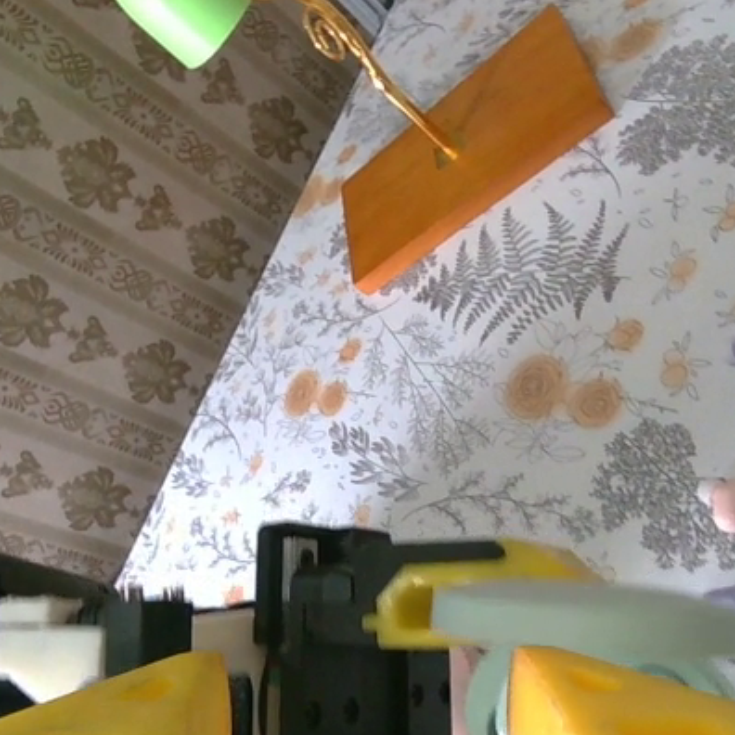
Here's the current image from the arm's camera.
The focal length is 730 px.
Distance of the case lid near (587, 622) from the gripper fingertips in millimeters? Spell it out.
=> Forty-eight millimetres
